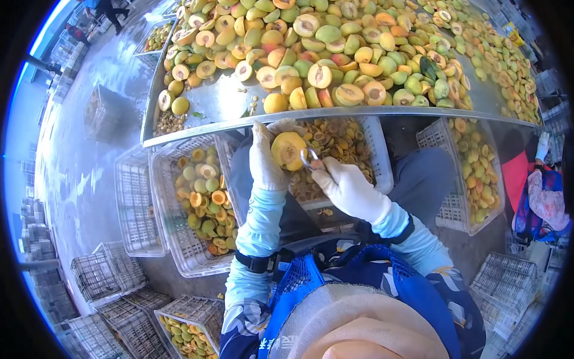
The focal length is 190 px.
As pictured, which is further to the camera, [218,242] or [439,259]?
[218,242]

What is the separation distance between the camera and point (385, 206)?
0.880 ft

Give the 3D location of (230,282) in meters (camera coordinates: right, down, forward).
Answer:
(-0.108, 0.198, 0.310)

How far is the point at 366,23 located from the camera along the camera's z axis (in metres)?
0.366

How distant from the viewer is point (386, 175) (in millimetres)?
541

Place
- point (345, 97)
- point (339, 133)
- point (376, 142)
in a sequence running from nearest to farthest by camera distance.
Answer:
1. point (345, 97)
2. point (376, 142)
3. point (339, 133)

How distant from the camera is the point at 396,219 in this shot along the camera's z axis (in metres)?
0.265

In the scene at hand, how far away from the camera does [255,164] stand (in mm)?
285

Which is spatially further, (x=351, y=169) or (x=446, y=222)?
(x=446, y=222)

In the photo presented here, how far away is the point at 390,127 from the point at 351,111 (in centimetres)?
52.3

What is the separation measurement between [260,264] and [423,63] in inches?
25.18

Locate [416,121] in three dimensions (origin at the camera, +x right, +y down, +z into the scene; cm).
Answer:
(65.0, -28.7, 74.7)

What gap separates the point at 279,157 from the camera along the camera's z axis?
0.981 ft

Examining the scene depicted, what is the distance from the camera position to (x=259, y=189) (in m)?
0.297

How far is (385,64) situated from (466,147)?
52.7 centimetres

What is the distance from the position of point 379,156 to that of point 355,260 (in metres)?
0.383

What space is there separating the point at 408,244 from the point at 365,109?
302 mm

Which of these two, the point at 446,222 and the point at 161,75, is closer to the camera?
the point at 161,75

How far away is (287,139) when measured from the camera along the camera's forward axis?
0.304 meters

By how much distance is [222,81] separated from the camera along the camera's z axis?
48.1cm

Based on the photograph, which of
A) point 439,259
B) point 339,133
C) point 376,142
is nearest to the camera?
point 439,259

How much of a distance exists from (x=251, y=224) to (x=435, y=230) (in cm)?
87.6

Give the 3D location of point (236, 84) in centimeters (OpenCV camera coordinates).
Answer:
(-14.4, -26.9, 47.1)
